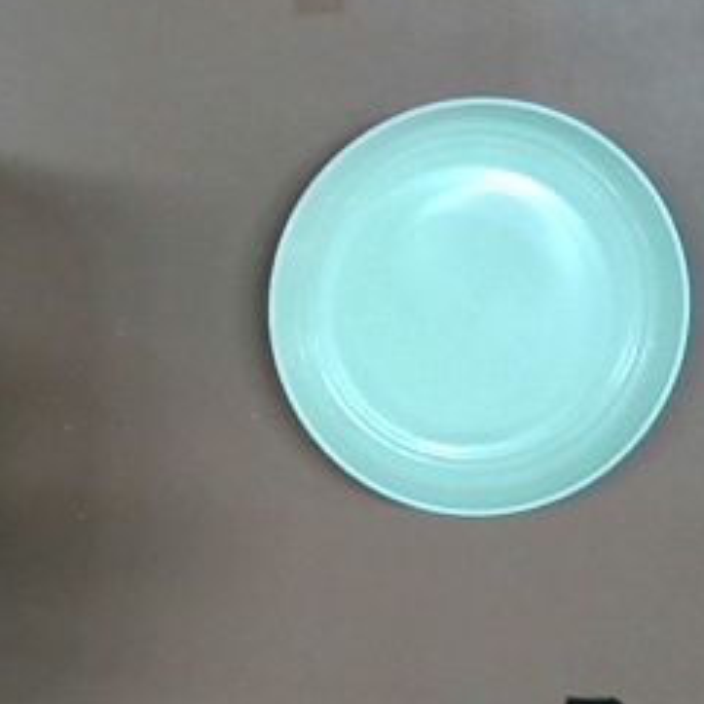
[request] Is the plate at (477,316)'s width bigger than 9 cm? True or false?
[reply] true
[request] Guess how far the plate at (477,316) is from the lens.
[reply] 55.2 cm
